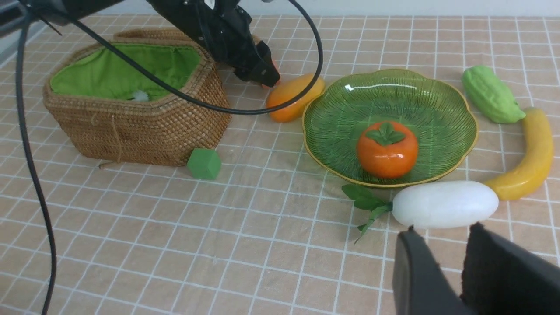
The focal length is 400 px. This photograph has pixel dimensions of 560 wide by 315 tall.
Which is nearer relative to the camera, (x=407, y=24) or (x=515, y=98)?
(x=515, y=98)

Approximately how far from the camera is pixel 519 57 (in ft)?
2.247

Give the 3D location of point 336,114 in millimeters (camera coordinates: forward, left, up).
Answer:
(650, -78, 82)

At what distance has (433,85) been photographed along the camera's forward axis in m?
0.626

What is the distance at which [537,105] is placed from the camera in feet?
1.994

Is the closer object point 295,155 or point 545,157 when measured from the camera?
point 545,157

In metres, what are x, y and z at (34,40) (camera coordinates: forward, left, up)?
(1.022, 0.653, 0.319)

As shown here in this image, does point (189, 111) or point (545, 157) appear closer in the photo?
point (545, 157)

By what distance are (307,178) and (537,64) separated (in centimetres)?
43.9

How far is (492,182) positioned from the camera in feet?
1.661

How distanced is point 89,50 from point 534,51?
77.3 cm

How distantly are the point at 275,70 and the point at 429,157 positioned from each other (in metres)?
0.254

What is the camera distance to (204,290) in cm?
49.7

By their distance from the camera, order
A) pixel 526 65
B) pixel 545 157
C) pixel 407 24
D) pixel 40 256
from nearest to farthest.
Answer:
pixel 545 157 → pixel 40 256 → pixel 526 65 → pixel 407 24

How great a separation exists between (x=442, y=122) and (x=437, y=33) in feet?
0.822

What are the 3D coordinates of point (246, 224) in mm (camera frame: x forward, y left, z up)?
(550, 58, -83)

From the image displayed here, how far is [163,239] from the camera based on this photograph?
55.7 cm

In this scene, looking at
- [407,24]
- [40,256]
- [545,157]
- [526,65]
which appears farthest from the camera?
[407,24]

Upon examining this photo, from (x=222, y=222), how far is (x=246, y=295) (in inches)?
4.63

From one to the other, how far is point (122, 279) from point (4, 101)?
0.589 meters

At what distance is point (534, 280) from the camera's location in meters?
0.087

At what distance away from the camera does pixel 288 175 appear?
59.6 centimetres

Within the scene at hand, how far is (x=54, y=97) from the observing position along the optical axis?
2.002 feet
